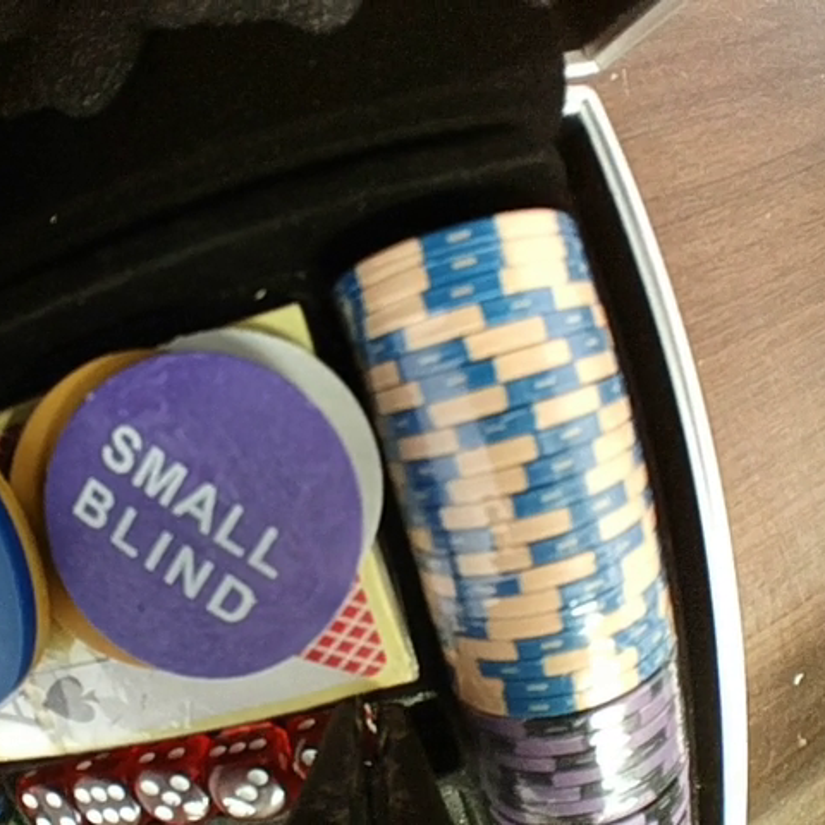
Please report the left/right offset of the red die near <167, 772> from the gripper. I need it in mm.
40 left
